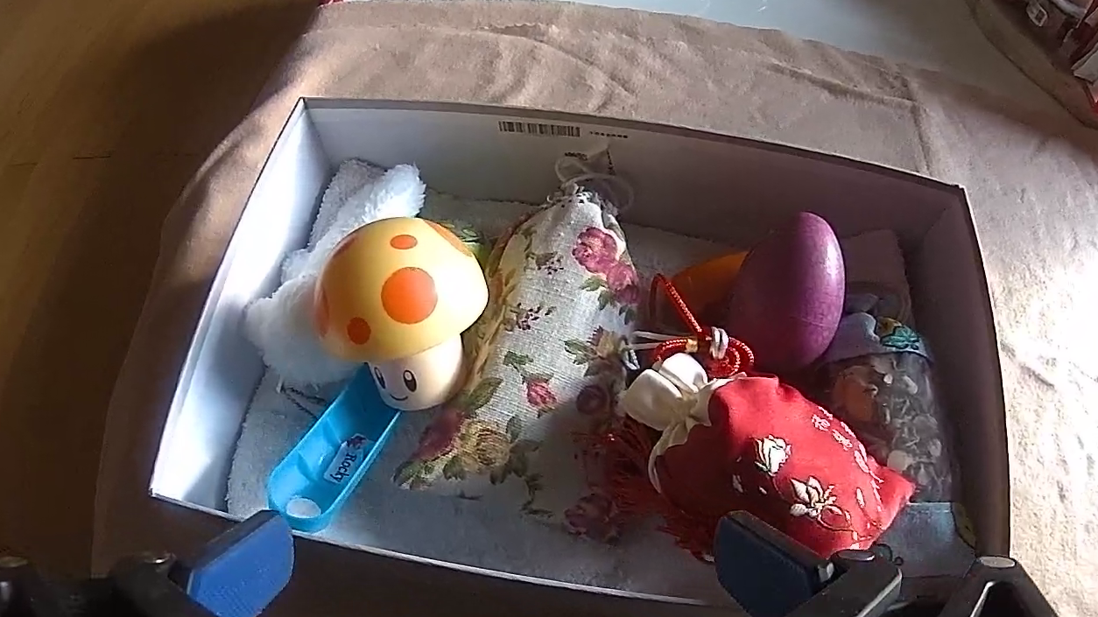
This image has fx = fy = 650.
Knock the yellow mushroom toy into the purple egg near 791,283: which way does the purple egg near 791,283 go on camera, right or left?
A: left
B: right
Answer:
B
Which way, left or right, would the purple egg near 791,283 travel in the picture if someone kicked it straight at the floral pouch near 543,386?
A: right
B: left
Answer:
B
If you swept your eyes down from the top edge of the picture, which of the purple egg near 791,283 or the floral pouch would you come to first?
A: the floral pouch
B: the purple egg
Answer:
B
